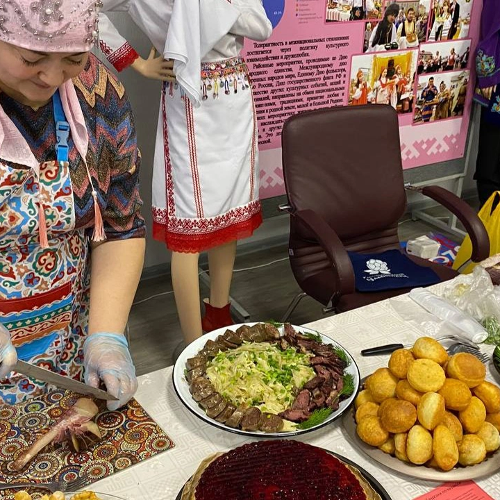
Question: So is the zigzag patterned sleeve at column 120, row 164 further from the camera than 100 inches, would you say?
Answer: No.

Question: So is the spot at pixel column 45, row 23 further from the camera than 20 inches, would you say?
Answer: Yes.

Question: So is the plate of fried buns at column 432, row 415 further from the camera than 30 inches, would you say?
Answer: Yes.

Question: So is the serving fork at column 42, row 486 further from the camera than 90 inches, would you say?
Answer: No.

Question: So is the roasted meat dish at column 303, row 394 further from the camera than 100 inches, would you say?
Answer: No.

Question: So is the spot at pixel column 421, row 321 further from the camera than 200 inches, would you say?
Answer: No.

